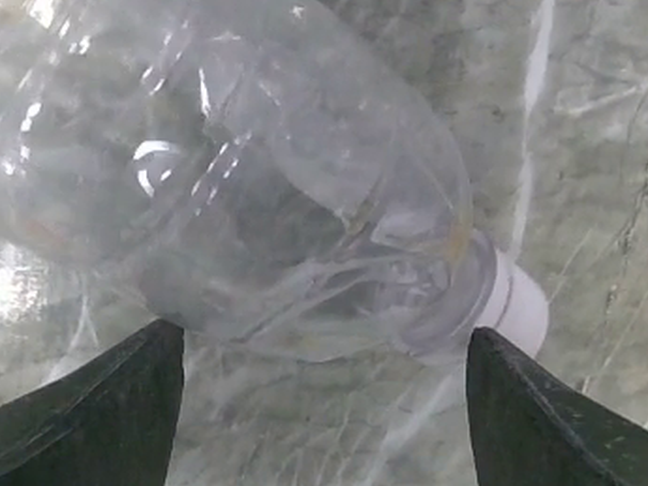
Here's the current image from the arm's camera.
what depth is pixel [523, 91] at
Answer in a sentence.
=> In this image, the depth of pixel [523, 91] is roughly 17.8 cm.
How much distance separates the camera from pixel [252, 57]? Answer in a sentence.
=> From the lens, pixel [252, 57] is about 15.0 cm away.
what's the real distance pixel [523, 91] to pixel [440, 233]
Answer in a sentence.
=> Pixel [440, 233] lies at a distance from pixel [523, 91] of about 4.2 cm.
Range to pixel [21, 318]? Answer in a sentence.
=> The distance between the camera and pixel [21, 318] comes out to 17.0 cm.
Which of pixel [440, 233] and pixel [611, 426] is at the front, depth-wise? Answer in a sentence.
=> Of pixel [440, 233] and pixel [611, 426], the shallower in depth is pixel [611, 426].
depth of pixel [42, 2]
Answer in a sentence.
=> The distance between the camera and pixel [42, 2] comes out to 14.3 cm.
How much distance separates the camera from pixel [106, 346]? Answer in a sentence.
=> Seen from the camera, pixel [106, 346] lies at a depth of 17.6 cm.
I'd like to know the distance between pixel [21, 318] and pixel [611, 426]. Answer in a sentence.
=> The distance of pixel [21, 318] from pixel [611, 426] is about 13.2 cm.
